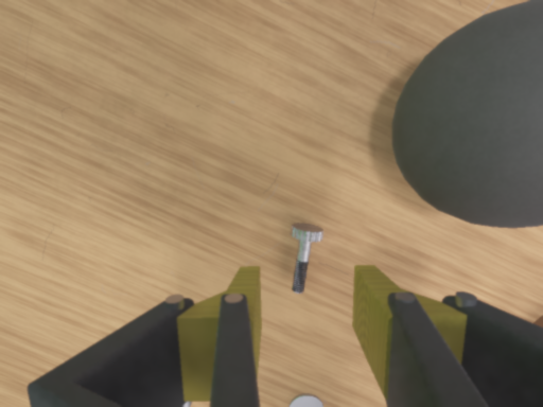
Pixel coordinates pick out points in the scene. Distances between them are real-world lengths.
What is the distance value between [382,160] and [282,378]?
121mm

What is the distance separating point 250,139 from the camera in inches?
5.07

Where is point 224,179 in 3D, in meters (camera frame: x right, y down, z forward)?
(-0.022, -0.011, 0.133)

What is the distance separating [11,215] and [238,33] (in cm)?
13.5

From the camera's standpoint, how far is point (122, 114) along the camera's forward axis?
128mm

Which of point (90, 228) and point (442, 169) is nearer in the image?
point (442, 169)

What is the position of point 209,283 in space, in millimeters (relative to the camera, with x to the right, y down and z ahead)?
(-30, 39, 142)

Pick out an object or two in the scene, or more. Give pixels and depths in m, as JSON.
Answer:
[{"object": "bolt", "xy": [303, 251], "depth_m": 0.128}, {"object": "ball", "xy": [478, 121], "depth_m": 0.071}]

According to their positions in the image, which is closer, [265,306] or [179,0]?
[179,0]

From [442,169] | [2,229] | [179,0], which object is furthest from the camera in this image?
[2,229]

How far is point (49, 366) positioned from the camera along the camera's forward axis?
0.15 meters

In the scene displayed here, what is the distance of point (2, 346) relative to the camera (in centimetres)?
15.2

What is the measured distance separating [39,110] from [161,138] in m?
0.06

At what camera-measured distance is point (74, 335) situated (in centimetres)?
15.0

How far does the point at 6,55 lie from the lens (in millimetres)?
124

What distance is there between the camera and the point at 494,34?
0.07 metres

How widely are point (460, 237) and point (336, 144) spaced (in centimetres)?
7.3

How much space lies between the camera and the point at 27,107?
128 millimetres
